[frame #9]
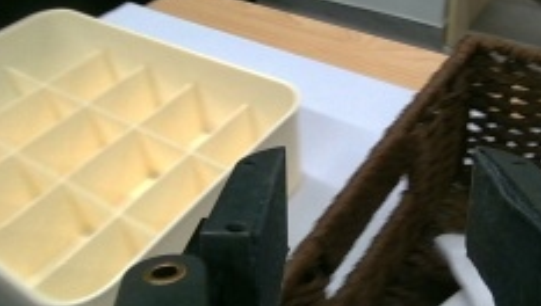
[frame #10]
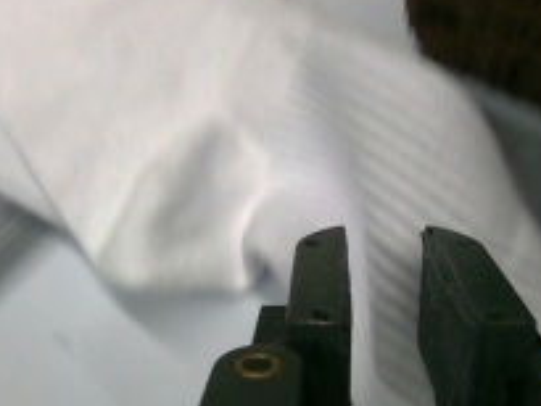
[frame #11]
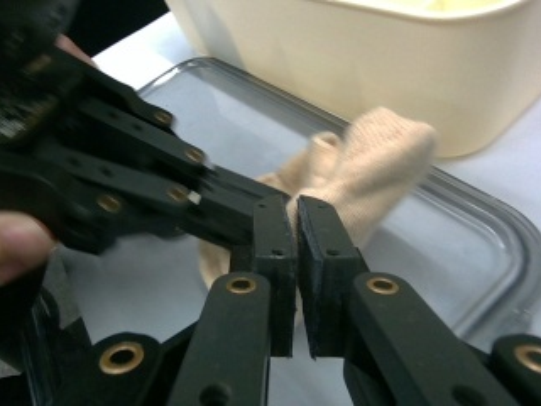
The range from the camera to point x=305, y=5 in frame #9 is 69.6 inches.
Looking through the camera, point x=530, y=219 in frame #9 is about 2.9 inches away.
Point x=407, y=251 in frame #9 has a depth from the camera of 11.8 inches.
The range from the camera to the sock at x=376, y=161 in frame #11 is 3.8 inches.
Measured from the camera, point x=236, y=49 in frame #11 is 10.2 inches away.
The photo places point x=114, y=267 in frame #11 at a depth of 7.8 inches.
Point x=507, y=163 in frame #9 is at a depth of 3.5 inches.
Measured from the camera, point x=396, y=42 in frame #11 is 5.7 inches away.
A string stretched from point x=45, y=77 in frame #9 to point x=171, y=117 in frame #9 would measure 6.3 inches.
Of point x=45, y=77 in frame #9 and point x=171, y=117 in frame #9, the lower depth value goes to point x=171, y=117 in frame #9.
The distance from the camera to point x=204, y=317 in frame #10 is 5.4 inches.
